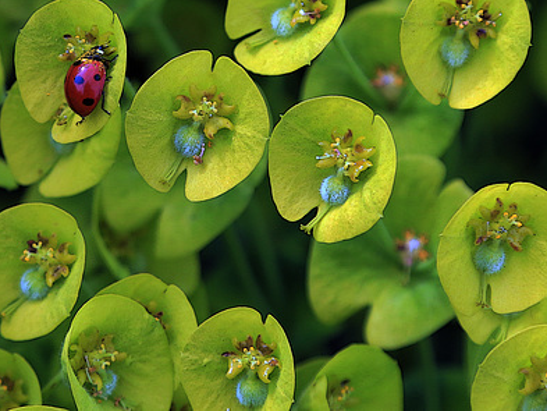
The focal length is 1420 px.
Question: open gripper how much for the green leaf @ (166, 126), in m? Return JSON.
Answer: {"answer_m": 0.015}

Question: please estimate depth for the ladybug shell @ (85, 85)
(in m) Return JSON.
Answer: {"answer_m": 0.145}

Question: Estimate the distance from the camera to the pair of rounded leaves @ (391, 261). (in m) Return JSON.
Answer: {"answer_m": 0.160}

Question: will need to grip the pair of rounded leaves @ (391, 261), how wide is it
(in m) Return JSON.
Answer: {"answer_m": 0.021}

